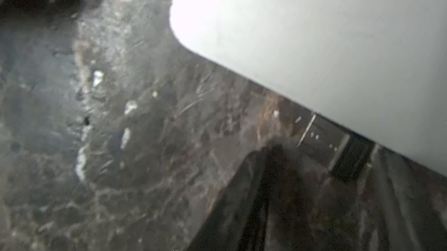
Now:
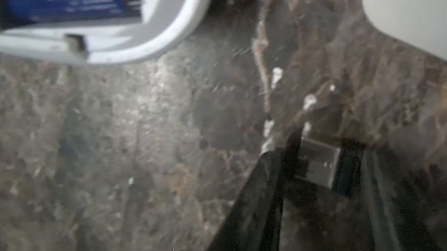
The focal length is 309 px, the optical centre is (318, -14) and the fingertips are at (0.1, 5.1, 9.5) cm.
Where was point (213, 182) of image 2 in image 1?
[24, 187]
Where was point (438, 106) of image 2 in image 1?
[260, 117]
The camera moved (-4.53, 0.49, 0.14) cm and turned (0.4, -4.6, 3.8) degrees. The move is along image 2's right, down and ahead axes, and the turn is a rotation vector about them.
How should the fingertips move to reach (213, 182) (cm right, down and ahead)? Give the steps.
Same point in image 1: (24, 187)
Lens distortion: small
Corrected for the turn = (24, 187) rotated by (-0.4, 4.6, -3.8) degrees = (80, 194)
Shift in x = 80 - 213 = -133 px
Pixels from centre = 80 - 318 = -238 px
Depth = (focal length * move right - pixels from centre * move ahead) / shift = (309 * (-4.53) - (-238) * 0.14) / (-133) = (-1399.77 - (-33.32)) / (-133) = -1366.45 / (-133) = 10.3 cm
Right of the camera: about -3.5 cm
Down from the camera: about 6.1 cm
Offset = (right, down, depth) - fingertips = (-3.5, 6.1, 10.3) - (0.1, 5.1, 9.5) = (-3.6, 1.0, 0.8) cm
Between the fingers? maybe
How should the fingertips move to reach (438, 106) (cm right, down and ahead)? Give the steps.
Same point in image 1: (260, 117)
Lens distortion: small
Corrected for the turn = (260, 117) rotated by (-0.4, 4.6, -3.8) degrees = (294, 121)
Shift in x = 294 - 438 = -144 px
Pixels from centre = 294 - 318 = -24 px
Depth = (focal length * move right - pixels from centre * move ahead) / shift = (309 * (-4.53) - (-24) * 0.14) / (-144) = (-1399.77 - (-3.36)) / (-144) = -1396.41 / (-144) = 9.7 cm
Right of the camera: about 3.8 cm
Down from the camera: about 3.5 cm
Offset = (right, down, depth) - fingertips = (3.8, 3.5, 9.7) - (0.1, 5.1, 9.5) = (3.7, -1.6, 0.2) cm
Between the fingers? maybe
